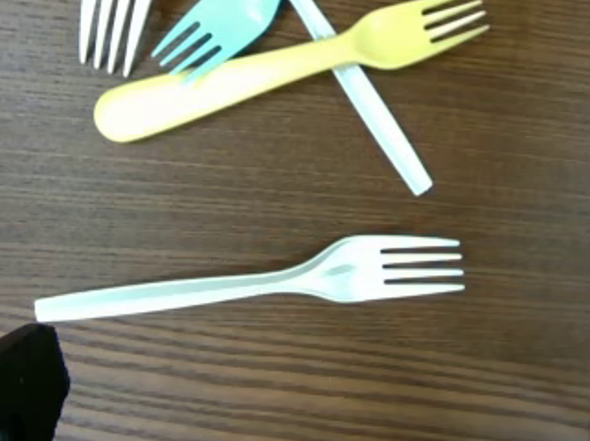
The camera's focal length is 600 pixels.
Scanning this photo from bottom to top, which of the yellow fork at x=151, y=105 or the white fork at x=346, y=276 do you reach last?
The yellow fork
If y counts upward from the bottom of the image, does max(y of the white fork at x=346, y=276, y of the yellow fork at x=151, y=105) equal the y of the white fork at x=346, y=276?
No
If x-coordinates increased from the right edge toward the left edge, would the white fork at x=346, y=276 have a higher x-coordinate than the yellow fork at x=151, y=105?
No
Would shifting the white fork at x=346, y=276 a little to the right in the picture bring it closer to the yellow fork at x=151, y=105 there?
No
